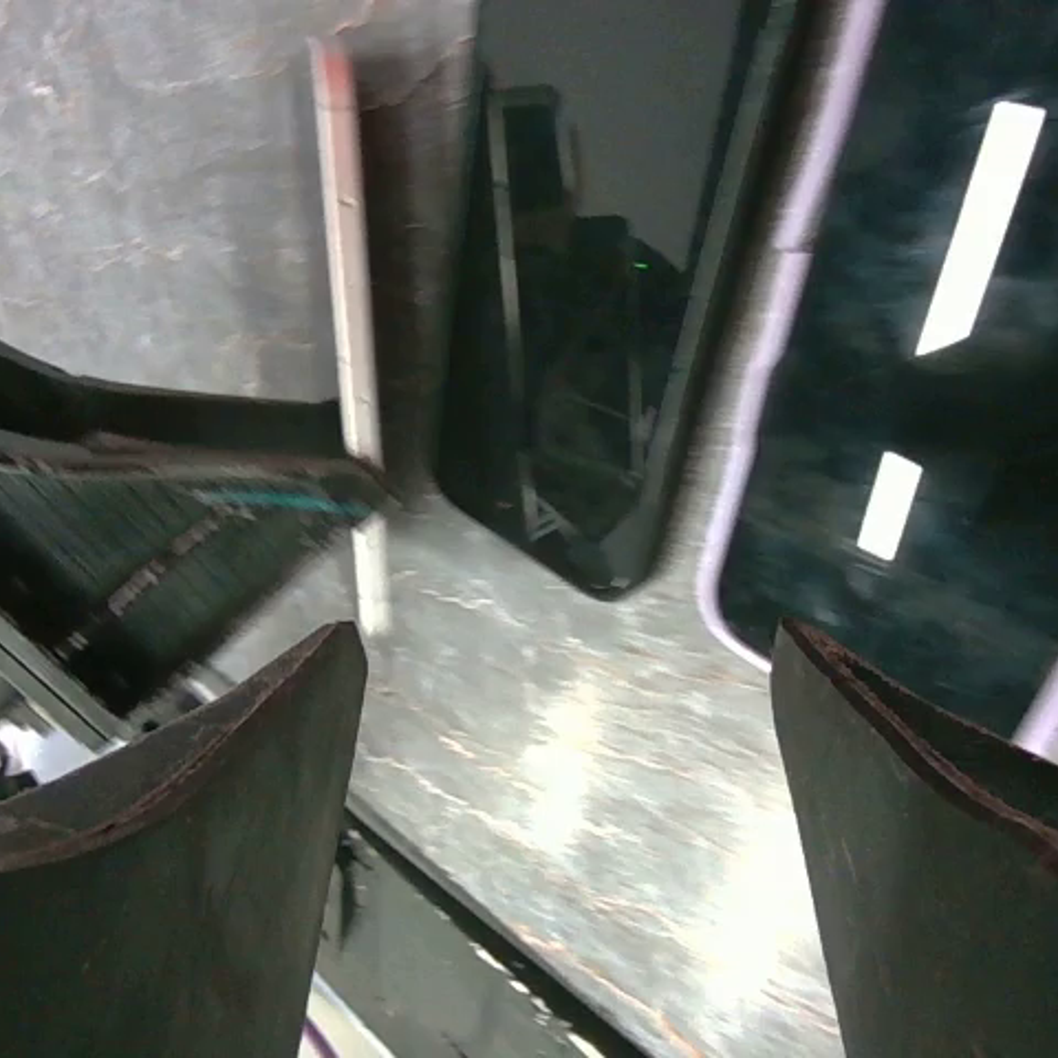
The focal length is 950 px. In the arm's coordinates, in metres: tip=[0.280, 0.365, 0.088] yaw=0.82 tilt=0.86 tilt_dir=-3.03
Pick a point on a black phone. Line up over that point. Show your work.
Black phone: at (631, 87)
Spot straight below the gripper: (772, 529)
Gap right in the image ≈ -0.037 m
Gap up in the image ≈ 0.085 m
Image right, in the arm's axes = (cos(yaw), sin(yaw)) = (cos(0.82), sin(0.82)) = (0.682, 0.731)
Image up, in the arm's axes = (-sin(yaw), cos(yaw)) = (-0.731, 0.682)
Move = gap right × image right + gap up × image up = -0.037 × (0.682, 0.731) + 0.085 × (-0.731, 0.682) = (-0.087, 0.031) m
Goal = tip + move = (0.280, 0.365) + (-0.087, 0.031) = (0.193, 0.396) m
Distance to move = √((-0.087)² + 0.031²) = 0.092 m
Lined up before the move (within 0.02 m)? 0.092 ≥ 0.02, so no
